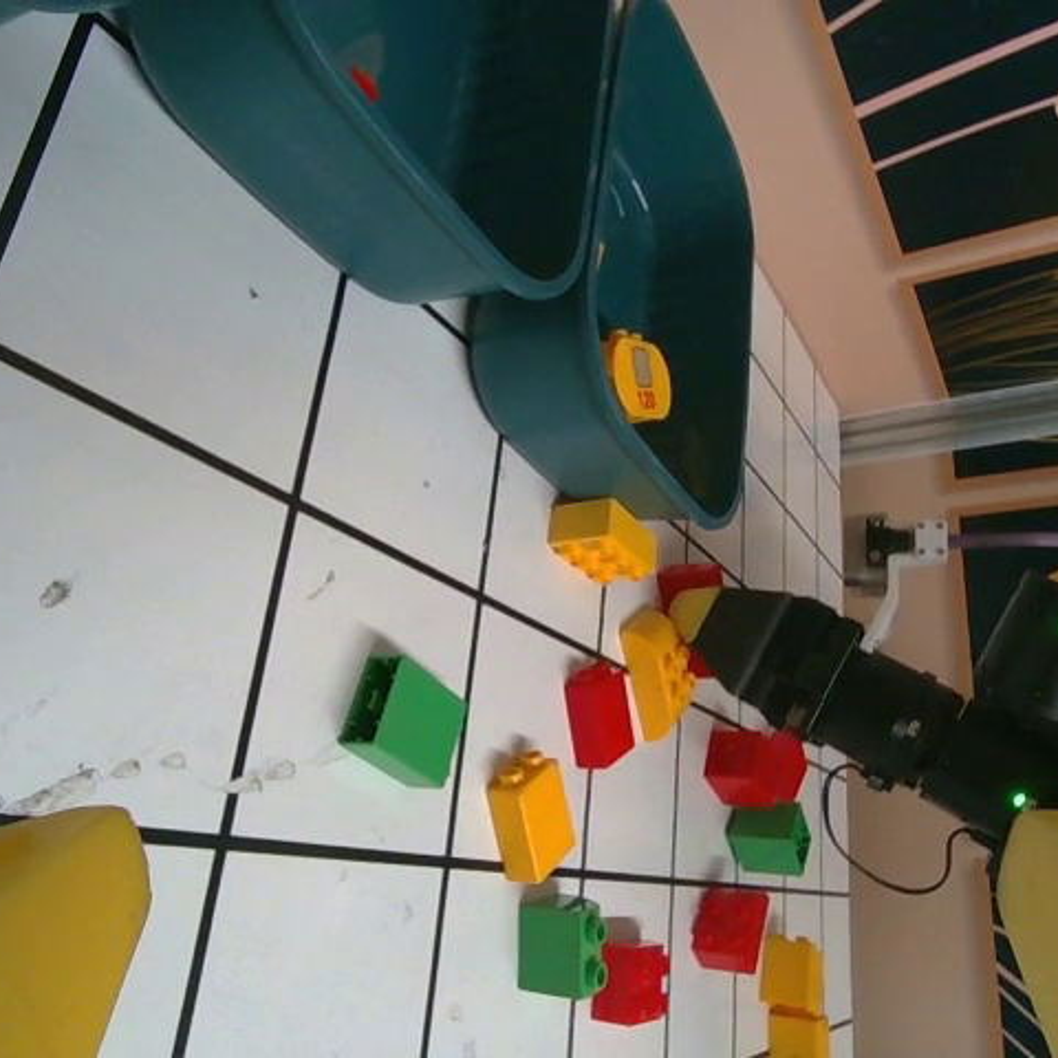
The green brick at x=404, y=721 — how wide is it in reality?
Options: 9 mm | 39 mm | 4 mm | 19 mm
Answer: 39 mm
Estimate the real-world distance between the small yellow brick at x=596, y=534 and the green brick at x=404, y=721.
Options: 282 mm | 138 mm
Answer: 138 mm
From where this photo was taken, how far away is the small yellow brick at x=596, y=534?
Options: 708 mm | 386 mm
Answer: 386 mm
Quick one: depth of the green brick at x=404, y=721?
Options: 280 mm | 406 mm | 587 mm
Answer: 280 mm
